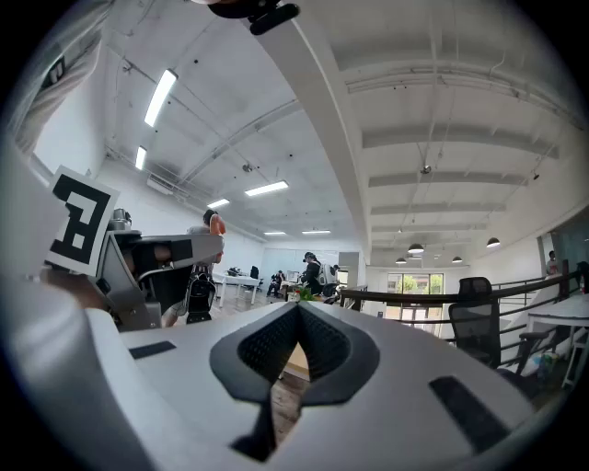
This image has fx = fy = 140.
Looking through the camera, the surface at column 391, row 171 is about 3.0m away.
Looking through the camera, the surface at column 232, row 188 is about 4.8m away.
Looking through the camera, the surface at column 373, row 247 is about 7.0m away.
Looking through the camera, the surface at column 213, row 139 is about 2.5m away.
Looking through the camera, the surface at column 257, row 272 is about 6.6m away.
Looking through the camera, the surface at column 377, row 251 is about 6.9m away.
